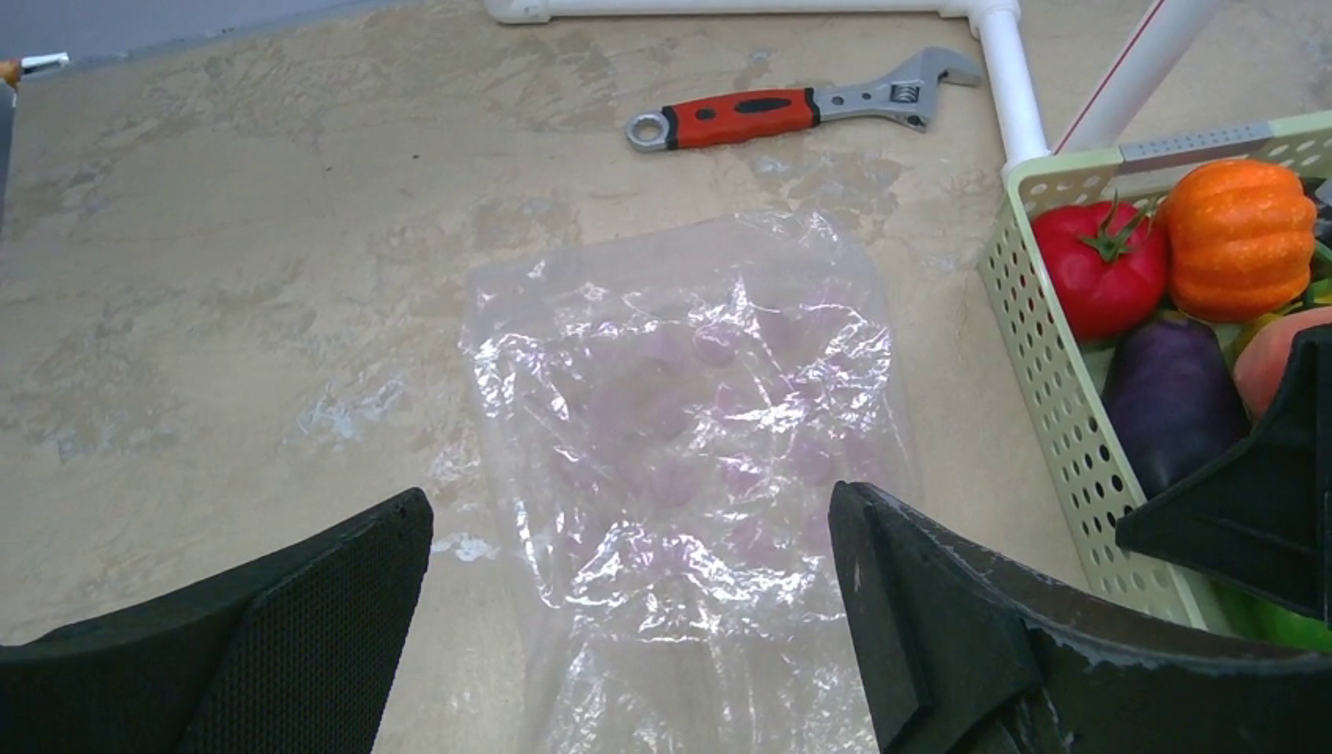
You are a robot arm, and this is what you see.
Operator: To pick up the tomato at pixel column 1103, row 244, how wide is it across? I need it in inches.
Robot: 2.6 in
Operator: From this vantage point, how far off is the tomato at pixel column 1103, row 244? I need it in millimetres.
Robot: 361 mm
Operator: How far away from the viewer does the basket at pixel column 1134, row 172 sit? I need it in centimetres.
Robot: 36.3 cm
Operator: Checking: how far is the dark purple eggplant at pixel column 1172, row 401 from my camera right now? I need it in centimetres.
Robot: 33.2 cm
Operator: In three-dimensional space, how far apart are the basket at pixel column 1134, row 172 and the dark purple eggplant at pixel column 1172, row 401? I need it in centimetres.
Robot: 12.8 cm
